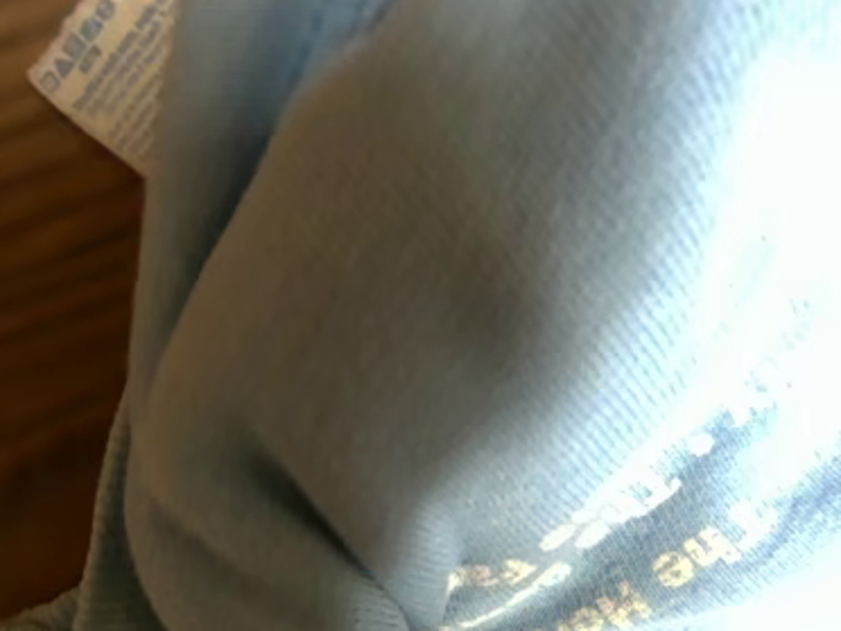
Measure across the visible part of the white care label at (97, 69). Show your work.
Actual size ≈ 1.3 cm
Edges: (40, 59), (160, 81)
Size in pixels = √((160 − 40)² + (81 − 59)²) = 122 px
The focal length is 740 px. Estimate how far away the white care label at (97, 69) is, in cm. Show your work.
Distance = focal length × actual size ÷ size in pixels = 740 × 1.3 ÷ 122 = 7.9 cm
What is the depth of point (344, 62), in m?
0.081
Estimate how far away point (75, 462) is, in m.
0.095
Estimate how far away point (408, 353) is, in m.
0.077
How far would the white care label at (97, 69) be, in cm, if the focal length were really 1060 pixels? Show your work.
Distance = focal length × actual size ÷ size in pixels = 1060 × 1.3 ÷ 122 = 11.3 cm
